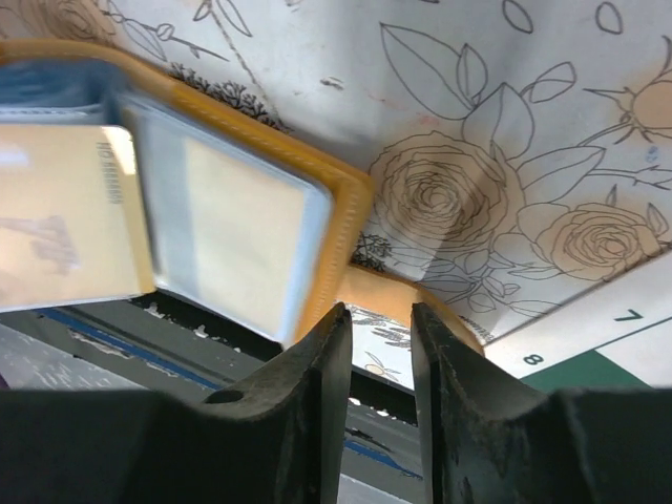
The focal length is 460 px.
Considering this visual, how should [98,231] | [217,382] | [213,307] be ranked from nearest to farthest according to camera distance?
1. [98,231]
2. [213,307]
3. [217,382]

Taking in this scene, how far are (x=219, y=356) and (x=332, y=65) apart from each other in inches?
7.37

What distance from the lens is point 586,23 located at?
0.076 meters

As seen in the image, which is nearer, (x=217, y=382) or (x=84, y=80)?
(x=84, y=80)

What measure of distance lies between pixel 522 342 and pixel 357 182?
0.078 metres

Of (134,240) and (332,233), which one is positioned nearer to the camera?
(332,233)

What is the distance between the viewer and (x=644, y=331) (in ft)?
0.389

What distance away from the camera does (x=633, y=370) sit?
0.132 metres

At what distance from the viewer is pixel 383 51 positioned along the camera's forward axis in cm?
9.5

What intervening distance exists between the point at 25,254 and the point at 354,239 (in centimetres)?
9.9

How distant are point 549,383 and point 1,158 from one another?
0.176 m

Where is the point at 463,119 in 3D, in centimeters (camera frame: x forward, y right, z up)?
(9.8, 2.8, 2.9)

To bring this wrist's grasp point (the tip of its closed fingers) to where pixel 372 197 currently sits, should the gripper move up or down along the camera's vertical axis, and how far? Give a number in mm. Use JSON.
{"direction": "up", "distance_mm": 35}

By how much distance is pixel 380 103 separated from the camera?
0.104m

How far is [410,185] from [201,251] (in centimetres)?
8.0

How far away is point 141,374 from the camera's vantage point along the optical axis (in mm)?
313

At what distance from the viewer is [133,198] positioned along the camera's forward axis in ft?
0.460

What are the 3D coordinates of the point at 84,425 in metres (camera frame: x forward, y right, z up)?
(0.035, -0.018, -0.013)

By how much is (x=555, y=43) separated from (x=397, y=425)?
197 mm

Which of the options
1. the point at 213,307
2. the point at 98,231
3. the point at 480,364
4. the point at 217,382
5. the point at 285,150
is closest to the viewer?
the point at 480,364

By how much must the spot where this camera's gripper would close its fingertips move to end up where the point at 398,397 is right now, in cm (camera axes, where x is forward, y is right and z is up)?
(6.9, 1.6, -5.0)

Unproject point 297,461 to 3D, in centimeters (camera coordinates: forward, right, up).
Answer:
(6.5, -0.5, -3.0)

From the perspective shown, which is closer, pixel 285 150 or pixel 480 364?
pixel 480 364

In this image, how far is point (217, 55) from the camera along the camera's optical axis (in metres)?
0.113

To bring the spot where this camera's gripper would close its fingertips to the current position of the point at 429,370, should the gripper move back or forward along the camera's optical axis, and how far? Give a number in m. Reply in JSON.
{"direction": "back", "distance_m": 0.051}

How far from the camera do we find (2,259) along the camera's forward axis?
0.145 meters

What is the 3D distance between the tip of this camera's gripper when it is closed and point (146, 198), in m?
0.082
